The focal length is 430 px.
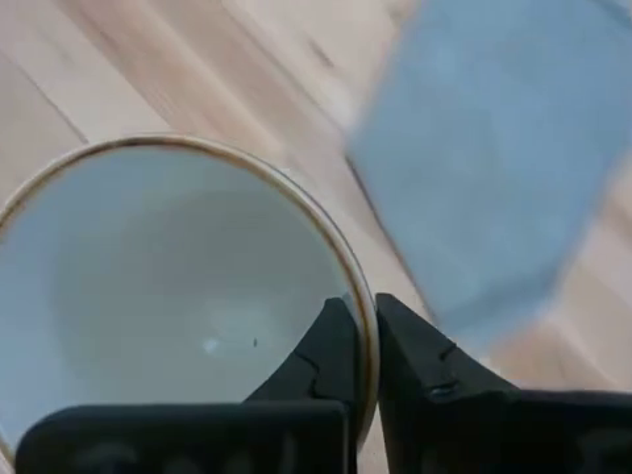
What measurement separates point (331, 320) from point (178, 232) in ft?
0.17

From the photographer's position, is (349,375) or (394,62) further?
(394,62)

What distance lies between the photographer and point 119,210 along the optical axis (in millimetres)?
112

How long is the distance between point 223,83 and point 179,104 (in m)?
0.03

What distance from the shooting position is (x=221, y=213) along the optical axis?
11.0cm

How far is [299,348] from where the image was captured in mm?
77

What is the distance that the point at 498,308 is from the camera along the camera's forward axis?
0.26 metres

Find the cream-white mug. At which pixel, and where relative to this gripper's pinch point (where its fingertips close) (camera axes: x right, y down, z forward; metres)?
(167,303), offset (-0.052, 0.000, 0.012)

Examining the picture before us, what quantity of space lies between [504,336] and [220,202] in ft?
0.72

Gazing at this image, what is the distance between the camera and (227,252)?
0.12m

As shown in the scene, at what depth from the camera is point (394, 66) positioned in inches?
10.73

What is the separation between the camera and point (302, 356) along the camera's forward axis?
0.240 feet

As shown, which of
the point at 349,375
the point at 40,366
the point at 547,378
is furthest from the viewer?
the point at 547,378

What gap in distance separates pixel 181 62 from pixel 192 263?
0.682 ft

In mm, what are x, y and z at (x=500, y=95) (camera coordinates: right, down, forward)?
(115, -88, 267)

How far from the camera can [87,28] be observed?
280 mm

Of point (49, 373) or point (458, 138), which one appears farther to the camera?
point (458, 138)

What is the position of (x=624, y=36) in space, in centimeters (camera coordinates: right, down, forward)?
(19.2, -12.5, 26.6)
